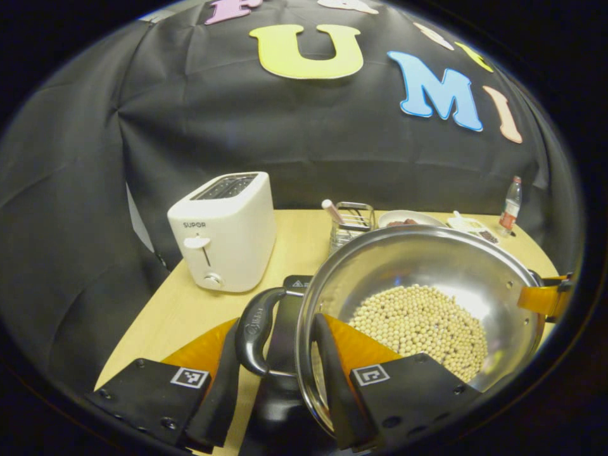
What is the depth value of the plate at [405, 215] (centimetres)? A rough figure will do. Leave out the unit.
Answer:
55
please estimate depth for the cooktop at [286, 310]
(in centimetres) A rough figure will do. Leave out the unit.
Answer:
25
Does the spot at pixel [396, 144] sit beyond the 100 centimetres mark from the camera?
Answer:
no
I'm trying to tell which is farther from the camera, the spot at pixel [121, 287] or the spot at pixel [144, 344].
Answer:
spot at pixel [121, 287]
